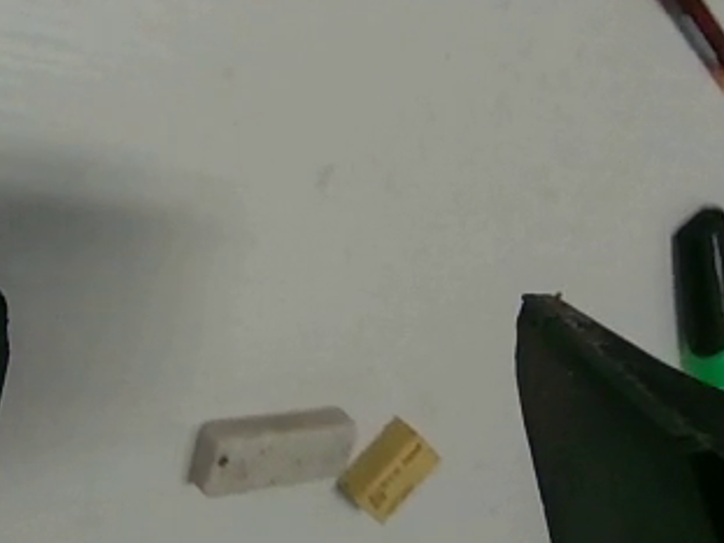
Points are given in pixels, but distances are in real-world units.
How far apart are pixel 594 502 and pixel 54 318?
0.159 metres

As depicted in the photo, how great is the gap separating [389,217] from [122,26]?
0.112m

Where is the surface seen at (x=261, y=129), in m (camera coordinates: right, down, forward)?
(-0.027, -0.039, 0.245)

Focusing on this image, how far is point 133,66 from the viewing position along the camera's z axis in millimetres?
215

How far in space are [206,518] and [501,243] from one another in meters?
0.138

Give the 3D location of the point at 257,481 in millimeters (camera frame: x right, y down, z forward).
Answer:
(-34, 66, 293)

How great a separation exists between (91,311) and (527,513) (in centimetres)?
25.4

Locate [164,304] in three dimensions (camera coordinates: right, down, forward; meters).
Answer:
(-0.055, 0.009, 0.251)

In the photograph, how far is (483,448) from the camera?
37.9cm

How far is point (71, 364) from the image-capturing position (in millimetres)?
241

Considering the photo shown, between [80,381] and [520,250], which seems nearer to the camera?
[80,381]

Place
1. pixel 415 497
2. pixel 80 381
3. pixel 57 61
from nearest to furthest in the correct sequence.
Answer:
1. pixel 57 61
2. pixel 80 381
3. pixel 415 497

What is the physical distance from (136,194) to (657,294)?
10.25 inches

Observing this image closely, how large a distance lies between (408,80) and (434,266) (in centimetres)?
7.0

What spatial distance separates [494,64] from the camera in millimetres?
288

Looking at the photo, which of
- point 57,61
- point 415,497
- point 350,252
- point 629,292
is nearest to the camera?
point 57,61

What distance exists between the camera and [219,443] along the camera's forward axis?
27.6 cm

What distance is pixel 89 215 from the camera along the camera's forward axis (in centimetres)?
22.5

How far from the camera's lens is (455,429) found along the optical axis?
362mm

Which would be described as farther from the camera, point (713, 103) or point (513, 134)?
point (713, 103)

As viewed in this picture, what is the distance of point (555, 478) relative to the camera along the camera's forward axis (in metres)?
0.132

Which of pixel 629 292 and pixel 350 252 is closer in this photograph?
pixel 350 252

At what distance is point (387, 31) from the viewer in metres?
0.257
